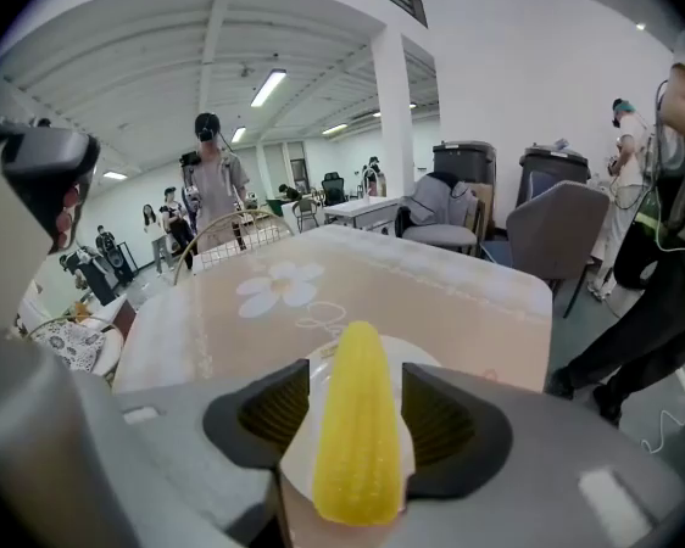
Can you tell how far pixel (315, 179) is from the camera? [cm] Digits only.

519

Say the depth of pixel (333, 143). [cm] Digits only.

505

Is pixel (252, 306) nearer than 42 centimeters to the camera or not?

yes

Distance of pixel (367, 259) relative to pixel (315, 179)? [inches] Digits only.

223

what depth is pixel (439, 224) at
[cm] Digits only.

114

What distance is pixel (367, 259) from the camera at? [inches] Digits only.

14

